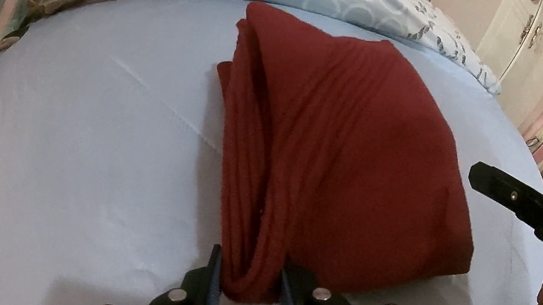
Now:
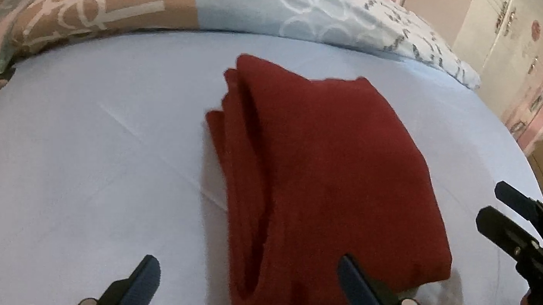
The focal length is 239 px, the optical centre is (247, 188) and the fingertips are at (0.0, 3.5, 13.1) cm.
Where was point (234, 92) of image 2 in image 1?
[243, 40]
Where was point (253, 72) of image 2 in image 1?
[263, 19]
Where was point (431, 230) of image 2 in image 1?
[451, 212]
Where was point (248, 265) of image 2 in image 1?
[245, 239]
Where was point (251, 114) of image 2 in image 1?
[257, 61]
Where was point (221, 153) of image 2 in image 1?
[227, 104]
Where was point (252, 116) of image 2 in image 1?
[258, 64]
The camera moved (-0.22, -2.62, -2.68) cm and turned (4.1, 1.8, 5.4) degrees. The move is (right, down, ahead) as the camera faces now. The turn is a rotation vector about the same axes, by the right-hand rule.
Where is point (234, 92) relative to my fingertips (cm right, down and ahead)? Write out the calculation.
Match in image 1: (243, 40)
Lens distortion: too large to triangulate
Depth ≈ 21.3 cm
Right of the camera ≈ -1.2 cm
Down from the camera ≈ -9.2 cm
Offset = (right, down, depth) - fingertips = (-1.2, -9.2, 21.3) - (0.0, 3.5, 13.1) = (-1.2, -12.7, 8.2) cm
If I closed now, would that point be between the fingertips? no
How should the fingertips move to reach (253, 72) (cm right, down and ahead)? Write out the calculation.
Match in image 1: (263, 19)
Lens distortion: too large to triangulate
Depth ≈ 20.3 cm
Right of the camera ≈ 0.6 cm
Down from the camera ≈ -10.8 cm
Offset = (right, down, depth) - fingertips = (0.6, -10.8, 20.3) - (0.0, 3.5, 13.1) = (0.6, -14.3, 7.2) cm
If I closed now, would that point be between the fingertips? no
